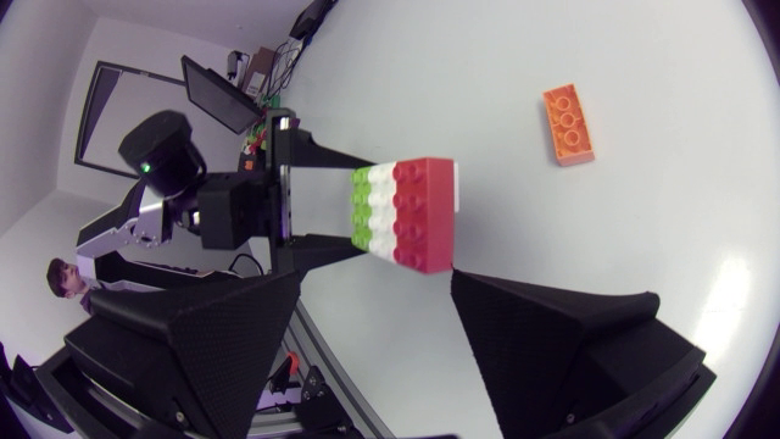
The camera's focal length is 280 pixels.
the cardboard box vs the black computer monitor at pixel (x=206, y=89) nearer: the black computer monitor
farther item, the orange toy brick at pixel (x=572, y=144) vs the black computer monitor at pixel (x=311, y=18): the black computer monitor
